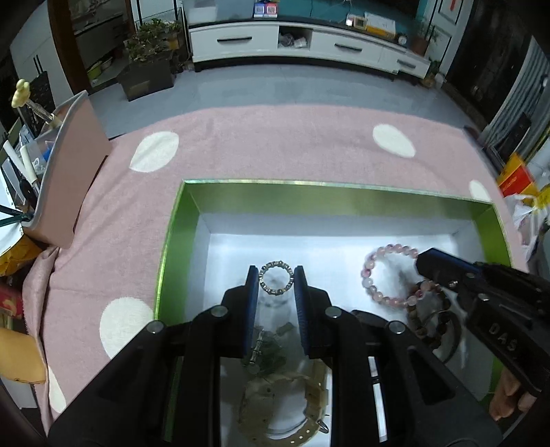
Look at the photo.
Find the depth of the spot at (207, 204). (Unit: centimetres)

~13.1 cm

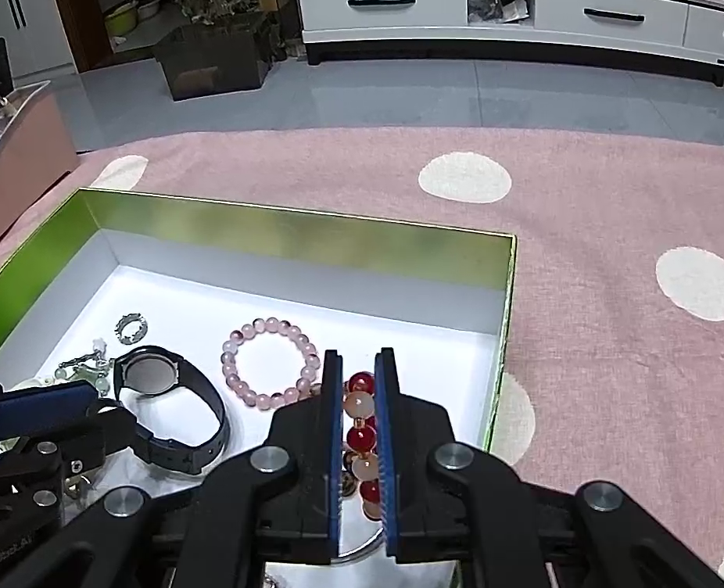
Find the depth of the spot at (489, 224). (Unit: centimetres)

~31.9 cm

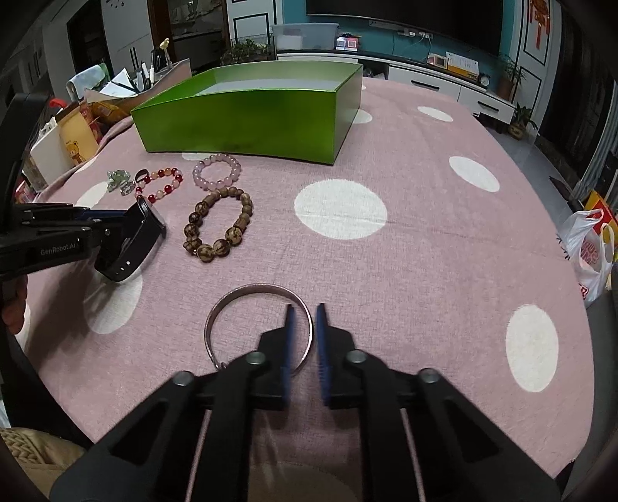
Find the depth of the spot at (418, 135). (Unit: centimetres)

~26.8 cm

